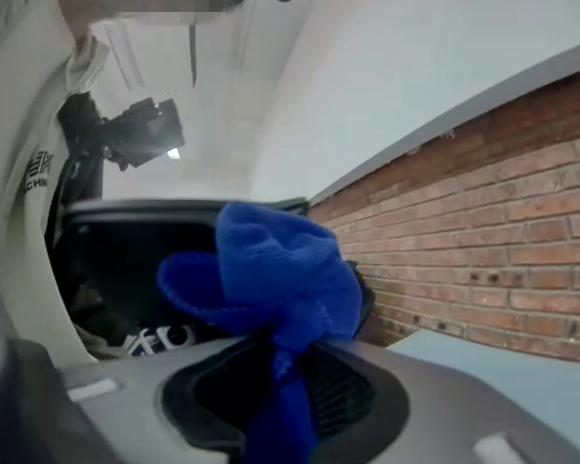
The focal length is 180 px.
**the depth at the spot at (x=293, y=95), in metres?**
Close to 1.353 metres.

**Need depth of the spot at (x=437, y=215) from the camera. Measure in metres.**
About 0.522 metres from the camera.

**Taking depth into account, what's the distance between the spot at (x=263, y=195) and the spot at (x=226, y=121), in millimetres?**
roughly 1239 millimetres

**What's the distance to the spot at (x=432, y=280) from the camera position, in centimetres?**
Maybe 52.6 centimetres.

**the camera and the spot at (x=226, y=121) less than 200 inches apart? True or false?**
true

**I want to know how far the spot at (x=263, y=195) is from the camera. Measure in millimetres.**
Estimated at 2395 millimetres.

